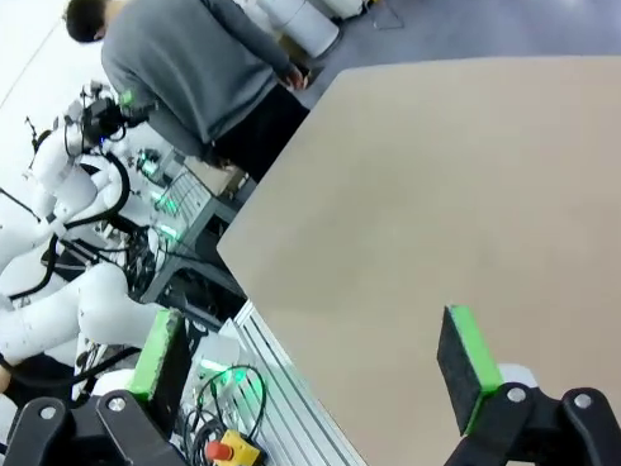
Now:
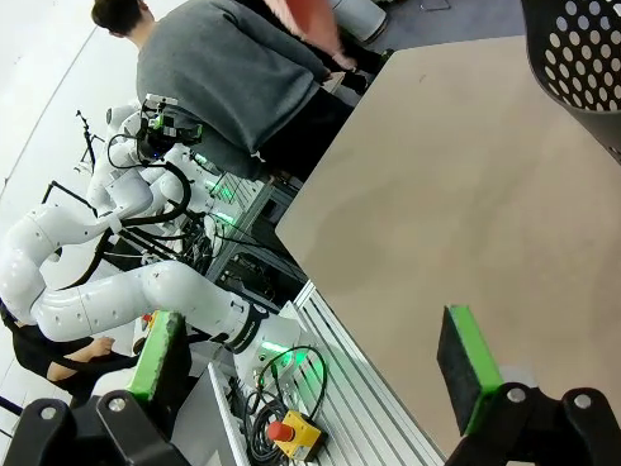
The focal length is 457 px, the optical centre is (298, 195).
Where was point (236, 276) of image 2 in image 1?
[179, 291]
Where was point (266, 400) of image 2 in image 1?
[206, 419]
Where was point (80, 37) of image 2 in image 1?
[34, 43]
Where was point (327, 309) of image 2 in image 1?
[267, 329]
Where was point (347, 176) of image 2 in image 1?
[289, 195]
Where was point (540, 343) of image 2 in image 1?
hidden
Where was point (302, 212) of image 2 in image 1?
[243, 230]
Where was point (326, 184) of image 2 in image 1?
[268, 202]
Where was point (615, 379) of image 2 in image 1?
hidden
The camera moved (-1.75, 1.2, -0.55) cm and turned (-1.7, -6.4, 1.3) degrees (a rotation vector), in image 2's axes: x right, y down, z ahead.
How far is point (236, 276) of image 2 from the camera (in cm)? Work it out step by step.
In image 1: (179, 291)
Lens distortion: small
With the camera's turn undone = (179, 291) rotated by (1.7, 6.4, -1.3) degrees = (235, 277)
Disparity in x = 235 - 236 = -1 px, too small to triangulate
Depth by eye: about 249.6 cm
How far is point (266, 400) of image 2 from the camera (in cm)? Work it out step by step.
In image 1: (206, 419)
Lens distortion: too large to triangulate
Depth by eye: about 101.4 cm
